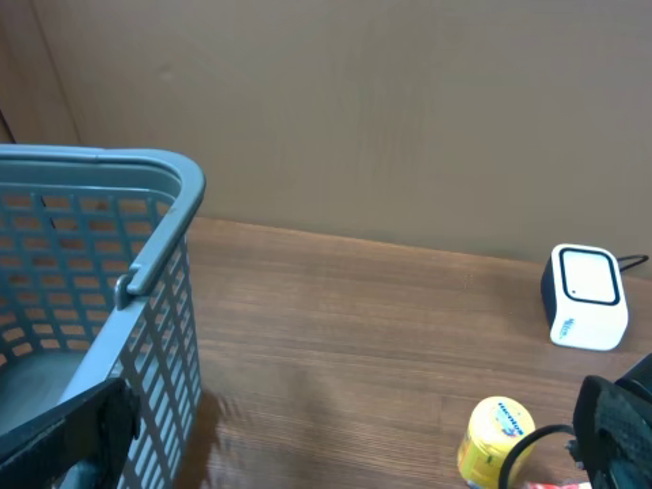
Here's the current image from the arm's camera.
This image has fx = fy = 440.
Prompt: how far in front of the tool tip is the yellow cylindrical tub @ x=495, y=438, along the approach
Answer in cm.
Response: 19.9 centimetres

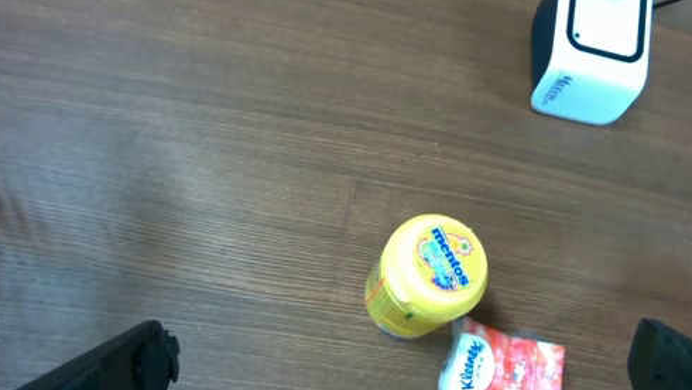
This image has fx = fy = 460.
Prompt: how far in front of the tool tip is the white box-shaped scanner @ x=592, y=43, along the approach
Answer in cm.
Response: 32.5 centimetres

